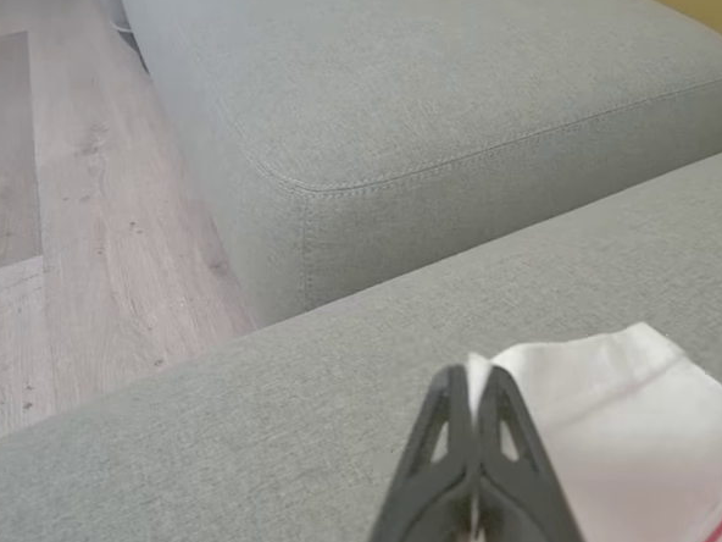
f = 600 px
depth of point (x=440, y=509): 2.9 inches
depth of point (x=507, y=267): 13.1 inches
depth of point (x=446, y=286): 13.1 inches
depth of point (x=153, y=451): 10.6 inches
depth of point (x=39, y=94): 62.4 inches
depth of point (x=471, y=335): 11.2 inches
